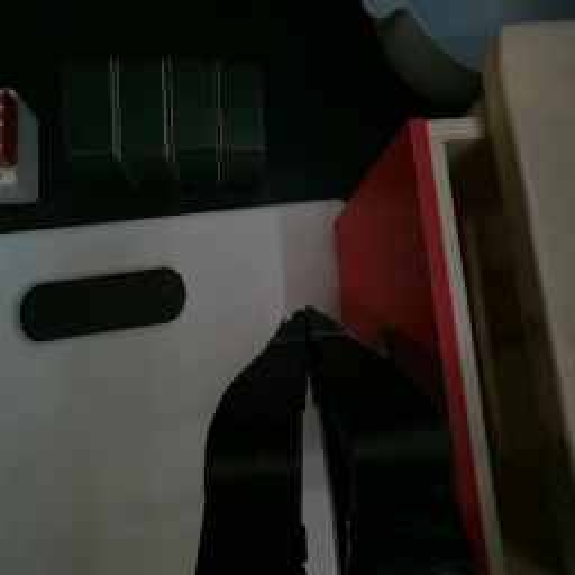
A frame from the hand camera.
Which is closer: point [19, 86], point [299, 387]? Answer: Point [299, 387].
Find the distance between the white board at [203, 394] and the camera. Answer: 0.181 m.
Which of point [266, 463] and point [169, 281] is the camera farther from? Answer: Point [169, 281].
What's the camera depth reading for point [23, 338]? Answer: 0.173 m.
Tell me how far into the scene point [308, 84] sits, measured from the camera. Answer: 0.212 m.
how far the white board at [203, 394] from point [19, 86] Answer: 0.160 m.
